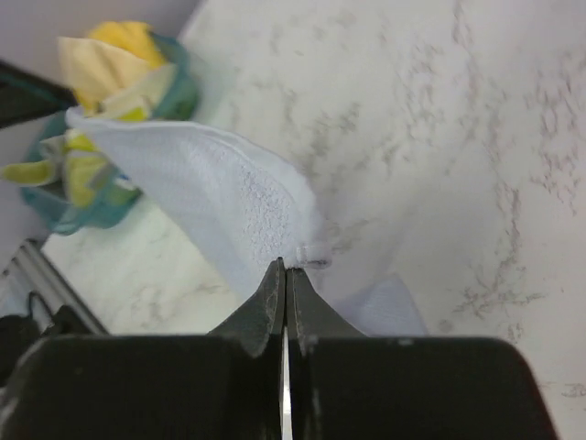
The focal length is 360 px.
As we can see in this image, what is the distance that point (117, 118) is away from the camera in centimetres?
56.4

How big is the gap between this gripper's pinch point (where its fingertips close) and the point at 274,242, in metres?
0.032

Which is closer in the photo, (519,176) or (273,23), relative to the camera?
(519,176)

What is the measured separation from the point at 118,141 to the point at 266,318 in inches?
7.14

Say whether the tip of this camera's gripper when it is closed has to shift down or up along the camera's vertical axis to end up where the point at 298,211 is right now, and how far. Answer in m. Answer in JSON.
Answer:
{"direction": "up", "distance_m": 0.025}

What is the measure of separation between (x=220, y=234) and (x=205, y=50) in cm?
57.6

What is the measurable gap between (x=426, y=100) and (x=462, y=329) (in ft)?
0.913

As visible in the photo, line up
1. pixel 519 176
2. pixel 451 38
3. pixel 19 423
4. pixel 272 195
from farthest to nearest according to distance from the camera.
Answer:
pixel 451 38 → pixel 519 176 → pixel 272 195 → pixel 19 423

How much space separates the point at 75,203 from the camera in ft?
2.056

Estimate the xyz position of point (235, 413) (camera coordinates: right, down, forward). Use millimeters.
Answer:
(-6, 22, 41)

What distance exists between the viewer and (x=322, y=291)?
0.432 meters

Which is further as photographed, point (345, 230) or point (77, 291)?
point (77, 291)

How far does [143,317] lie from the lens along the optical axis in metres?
0.534

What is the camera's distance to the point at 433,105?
44.5 cm

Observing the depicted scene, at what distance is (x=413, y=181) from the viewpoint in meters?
0.426

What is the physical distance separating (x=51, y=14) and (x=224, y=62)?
0.292 meters

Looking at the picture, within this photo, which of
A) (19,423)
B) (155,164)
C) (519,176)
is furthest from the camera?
(519,176)

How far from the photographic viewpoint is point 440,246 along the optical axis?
392mm

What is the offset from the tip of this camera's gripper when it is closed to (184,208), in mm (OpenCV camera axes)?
(-61, -28, 63)

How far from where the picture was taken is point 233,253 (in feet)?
0.657

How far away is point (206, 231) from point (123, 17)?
66.2cm

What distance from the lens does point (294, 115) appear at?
530 millimetres

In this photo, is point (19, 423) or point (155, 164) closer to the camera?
point (19, 423)

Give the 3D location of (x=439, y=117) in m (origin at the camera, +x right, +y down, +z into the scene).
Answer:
(0.182, -0.127, 0.437)

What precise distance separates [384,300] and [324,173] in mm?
182

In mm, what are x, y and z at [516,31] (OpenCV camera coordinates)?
(274, -230, 430)

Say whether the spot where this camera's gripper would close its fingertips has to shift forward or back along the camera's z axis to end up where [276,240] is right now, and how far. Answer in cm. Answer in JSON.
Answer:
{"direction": "forward", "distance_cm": 2.8}
